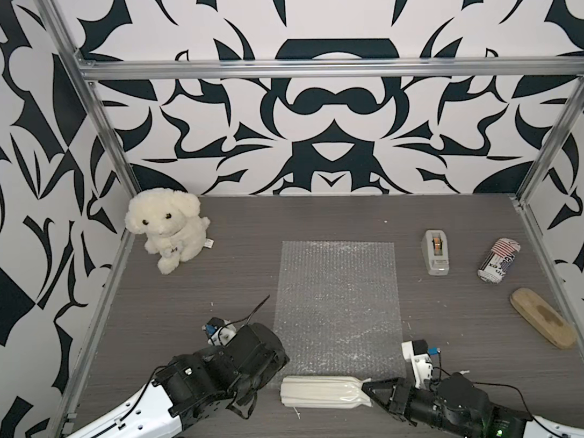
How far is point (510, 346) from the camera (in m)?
0.931
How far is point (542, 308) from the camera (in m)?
0.958
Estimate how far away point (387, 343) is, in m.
0.933
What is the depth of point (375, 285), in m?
1.034
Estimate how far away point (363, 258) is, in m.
1.082
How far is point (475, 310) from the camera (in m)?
0.990
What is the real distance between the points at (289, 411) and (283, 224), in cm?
58.3
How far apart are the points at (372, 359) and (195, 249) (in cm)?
52.4
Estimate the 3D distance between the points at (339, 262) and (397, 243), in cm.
17.3
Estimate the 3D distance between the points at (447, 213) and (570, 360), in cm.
50.8
